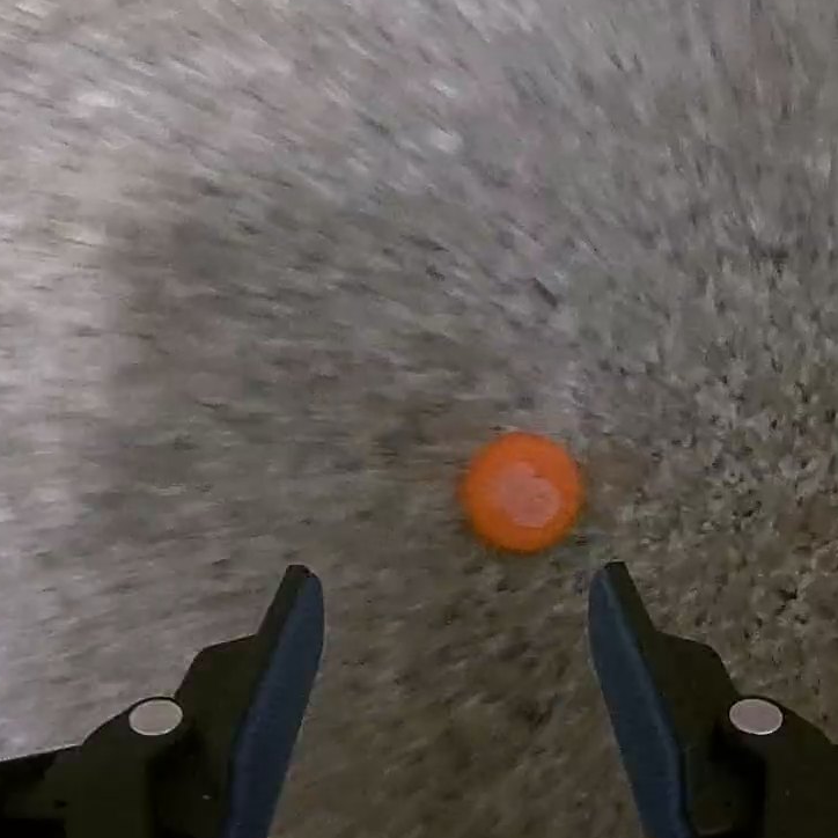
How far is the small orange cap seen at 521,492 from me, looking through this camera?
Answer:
Around 7.2 in
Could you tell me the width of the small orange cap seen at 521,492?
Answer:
Around 1.3 in
